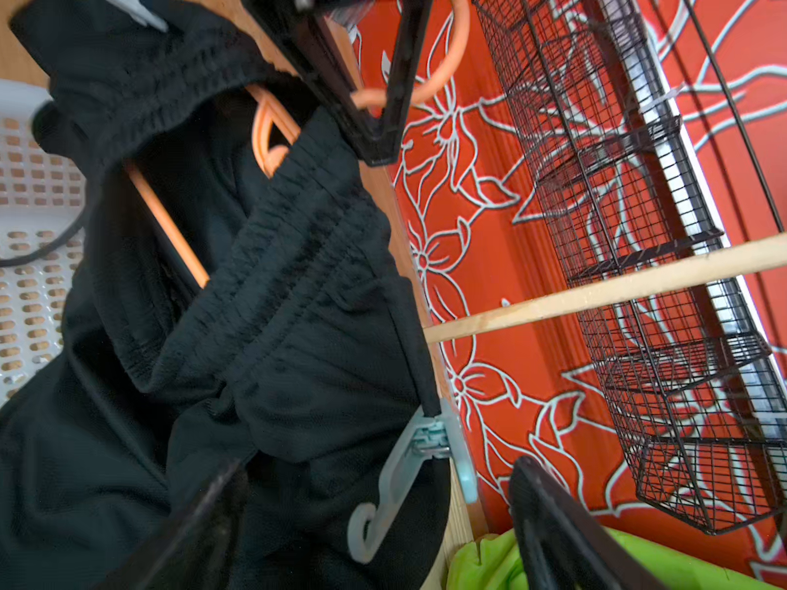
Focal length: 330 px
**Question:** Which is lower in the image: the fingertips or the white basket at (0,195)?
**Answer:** The fingertips are lower in the image.

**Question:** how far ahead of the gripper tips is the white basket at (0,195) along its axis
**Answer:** 18.4 centimetres from the fingertips.

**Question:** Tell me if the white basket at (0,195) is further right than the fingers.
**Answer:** nope

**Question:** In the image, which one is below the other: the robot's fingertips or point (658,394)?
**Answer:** The robot's fingertips appear below point (658,394) in the image.

